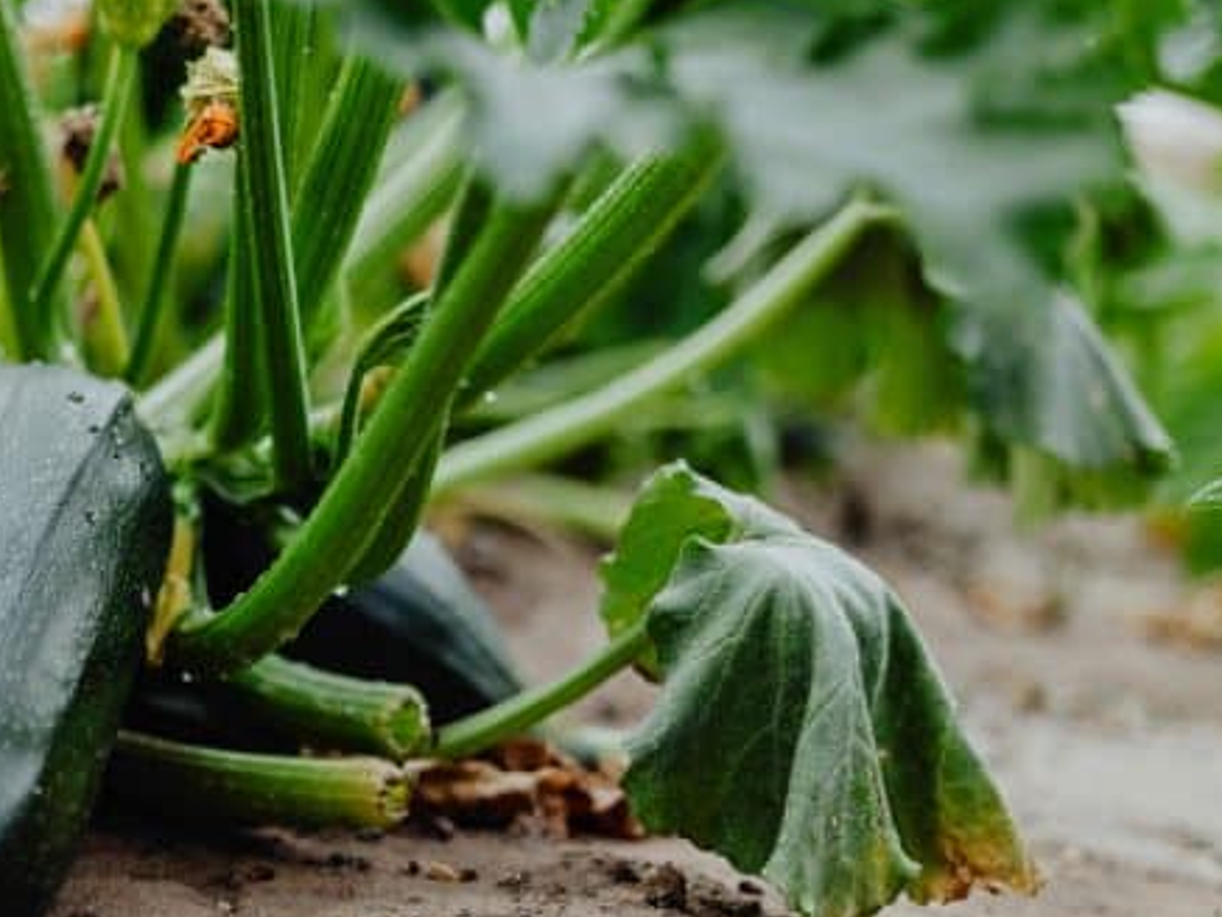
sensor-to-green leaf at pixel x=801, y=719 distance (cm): 86.7
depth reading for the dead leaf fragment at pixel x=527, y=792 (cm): 102.3
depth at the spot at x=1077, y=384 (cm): 116.5
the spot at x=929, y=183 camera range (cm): 63.7
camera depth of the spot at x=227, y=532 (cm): 98.0
